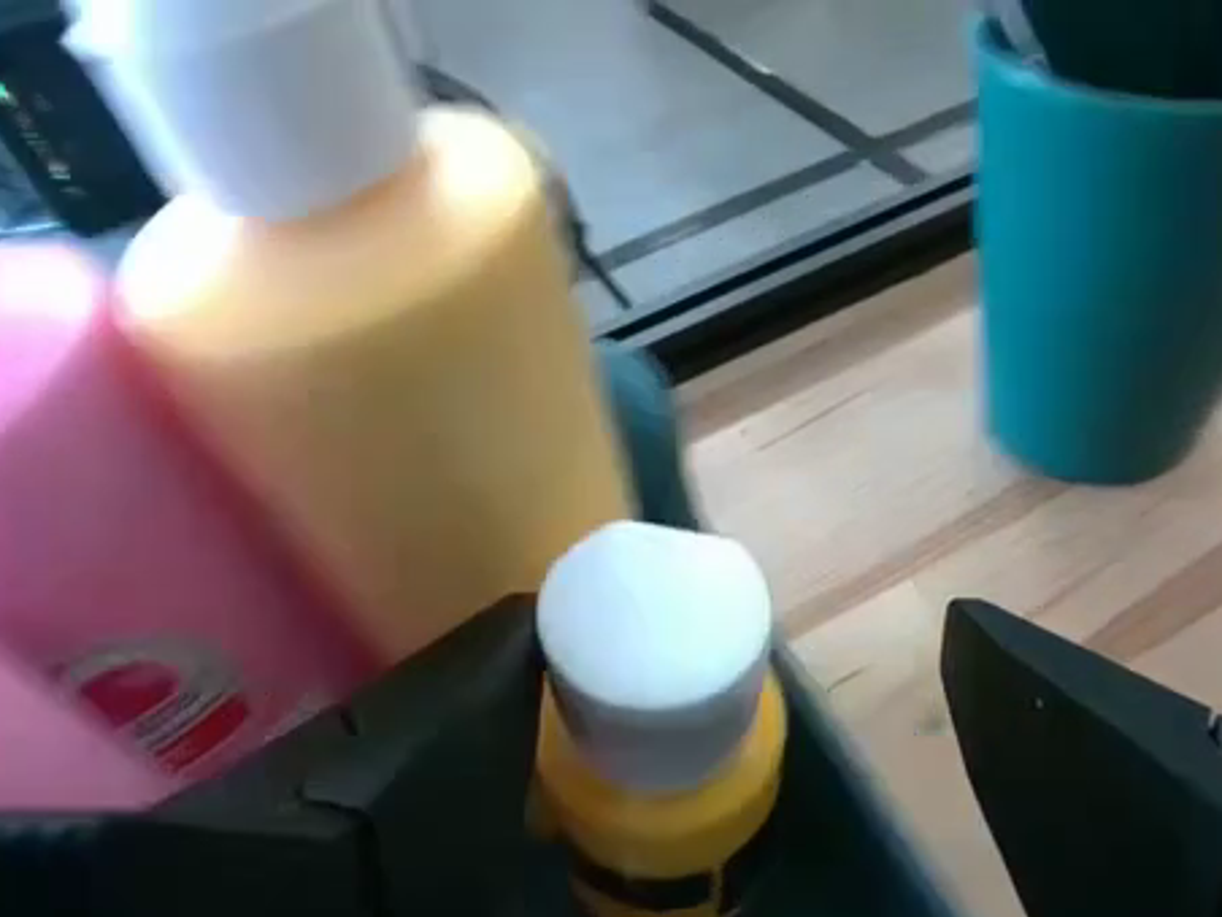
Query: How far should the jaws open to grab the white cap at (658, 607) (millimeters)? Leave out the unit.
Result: 23
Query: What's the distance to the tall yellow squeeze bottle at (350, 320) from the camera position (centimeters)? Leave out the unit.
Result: 8.4
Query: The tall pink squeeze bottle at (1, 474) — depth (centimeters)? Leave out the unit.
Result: 8.2
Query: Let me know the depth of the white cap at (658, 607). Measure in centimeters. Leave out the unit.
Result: 9.7
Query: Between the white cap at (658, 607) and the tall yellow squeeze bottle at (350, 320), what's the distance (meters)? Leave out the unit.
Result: 0.043
